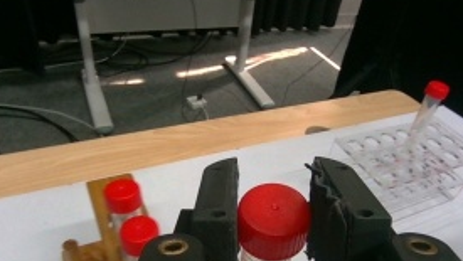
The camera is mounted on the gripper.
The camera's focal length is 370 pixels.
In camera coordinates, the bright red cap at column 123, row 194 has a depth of 206 mm.
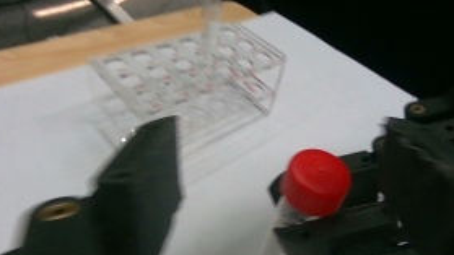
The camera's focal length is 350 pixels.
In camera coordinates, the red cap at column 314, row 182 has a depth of 110 mm.
